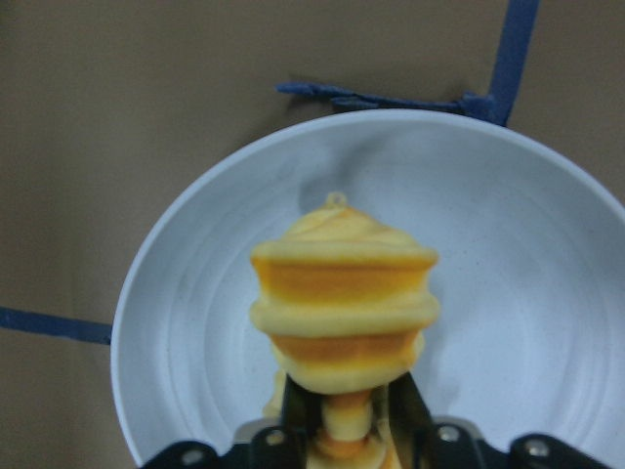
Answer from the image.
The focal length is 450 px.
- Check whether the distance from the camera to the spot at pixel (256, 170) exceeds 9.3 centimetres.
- Yes.
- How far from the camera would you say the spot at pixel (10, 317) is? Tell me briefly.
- The spot at pixel (10, 317) has a depth from the camera of 19.9 centimetres.
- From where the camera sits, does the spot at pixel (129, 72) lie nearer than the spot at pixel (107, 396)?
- Yes.
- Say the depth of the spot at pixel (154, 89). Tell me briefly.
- The z-distance from the camera to the spot at pixel (154, 89) is 16.8 centimetres.
